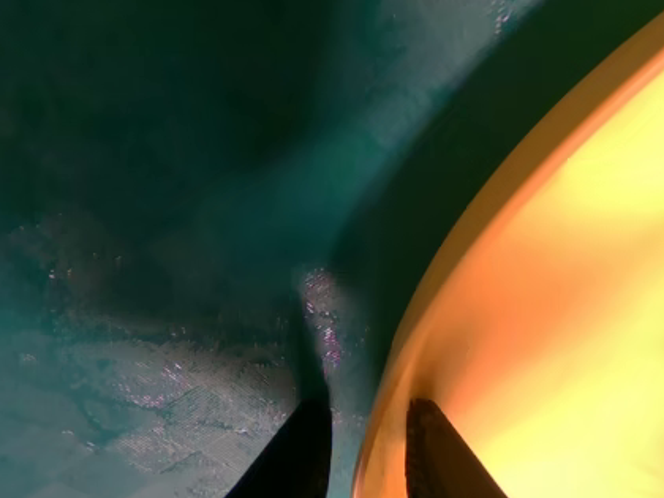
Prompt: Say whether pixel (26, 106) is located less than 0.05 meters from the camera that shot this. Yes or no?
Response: No.

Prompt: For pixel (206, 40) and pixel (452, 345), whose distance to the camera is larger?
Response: pixel (452, 345)

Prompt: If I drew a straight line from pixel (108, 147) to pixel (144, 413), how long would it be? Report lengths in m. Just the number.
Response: 0.049

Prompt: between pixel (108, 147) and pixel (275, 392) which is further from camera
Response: pixel (275, 392)

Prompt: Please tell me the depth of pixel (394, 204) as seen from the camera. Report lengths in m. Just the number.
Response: 0.076

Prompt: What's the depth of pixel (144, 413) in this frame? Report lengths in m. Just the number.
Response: 0.094

